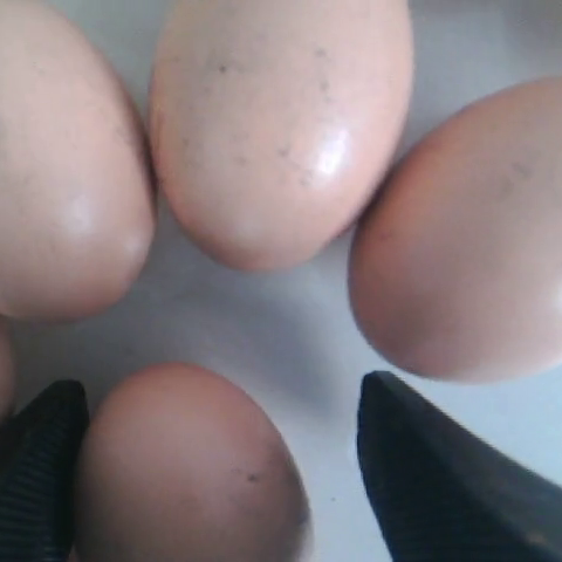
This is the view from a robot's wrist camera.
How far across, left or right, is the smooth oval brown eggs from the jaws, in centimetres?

0.6 cm left

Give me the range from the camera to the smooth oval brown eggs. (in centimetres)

8.6 cm

